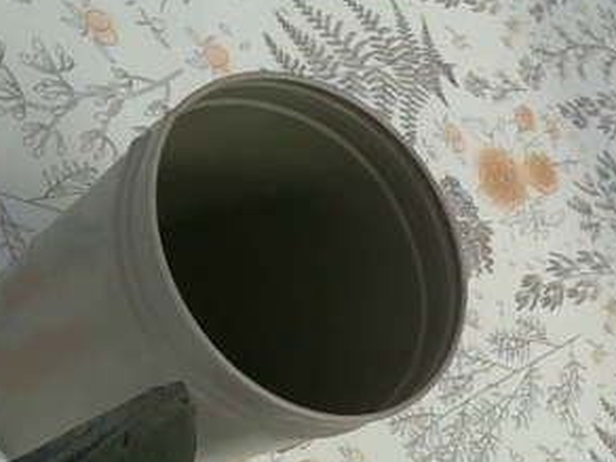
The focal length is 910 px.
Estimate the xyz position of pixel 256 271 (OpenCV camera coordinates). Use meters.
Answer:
(-0.018, 0.016, 0.353)

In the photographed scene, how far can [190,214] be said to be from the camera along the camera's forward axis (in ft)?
1.091

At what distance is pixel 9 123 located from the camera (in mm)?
393

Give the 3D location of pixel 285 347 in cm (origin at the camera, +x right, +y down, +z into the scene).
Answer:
(-0.7, 4.4, 34.6)

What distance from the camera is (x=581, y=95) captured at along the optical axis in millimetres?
635

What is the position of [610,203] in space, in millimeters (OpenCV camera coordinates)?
(212, -20, 613)

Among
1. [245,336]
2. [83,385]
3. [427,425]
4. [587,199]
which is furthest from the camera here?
[587,199]

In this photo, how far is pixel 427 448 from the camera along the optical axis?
17.79 inches

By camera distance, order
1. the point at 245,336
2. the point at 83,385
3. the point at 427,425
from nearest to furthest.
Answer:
the point at 83,385
the point at 245,336
the point at 427,425

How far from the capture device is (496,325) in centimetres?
50.9

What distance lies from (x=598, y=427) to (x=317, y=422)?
346 millimetres

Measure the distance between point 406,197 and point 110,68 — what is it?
18.2cm

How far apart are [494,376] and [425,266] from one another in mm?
218

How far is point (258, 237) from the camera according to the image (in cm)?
34.3

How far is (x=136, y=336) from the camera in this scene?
242 millimetres

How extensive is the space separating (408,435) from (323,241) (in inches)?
6.39

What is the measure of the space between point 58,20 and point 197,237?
0.136 metres

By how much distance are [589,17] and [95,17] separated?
0.397 m

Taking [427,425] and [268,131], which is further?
[427,425]

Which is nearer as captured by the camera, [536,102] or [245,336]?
[245,336]

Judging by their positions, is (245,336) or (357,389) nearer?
(357,389)

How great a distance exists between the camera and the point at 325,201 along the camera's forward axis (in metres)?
0.319

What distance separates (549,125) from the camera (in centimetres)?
60.1
